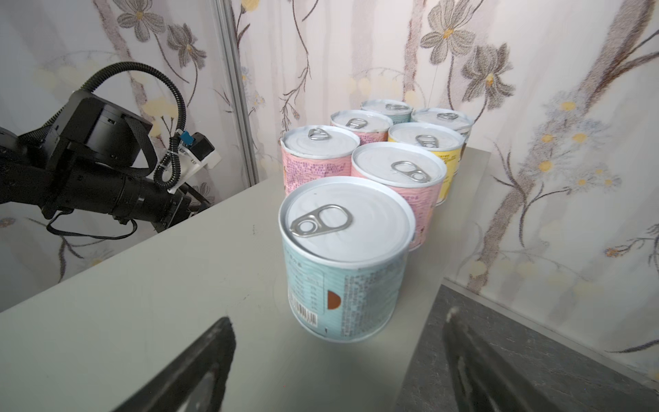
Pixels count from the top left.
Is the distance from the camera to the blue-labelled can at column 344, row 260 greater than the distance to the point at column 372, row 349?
no
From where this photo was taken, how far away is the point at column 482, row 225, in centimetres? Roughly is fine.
54
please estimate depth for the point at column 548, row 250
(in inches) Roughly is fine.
19
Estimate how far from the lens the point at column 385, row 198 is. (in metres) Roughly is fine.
0.15
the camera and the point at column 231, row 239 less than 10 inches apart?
yes
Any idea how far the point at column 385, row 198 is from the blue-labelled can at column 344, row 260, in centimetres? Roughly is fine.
6
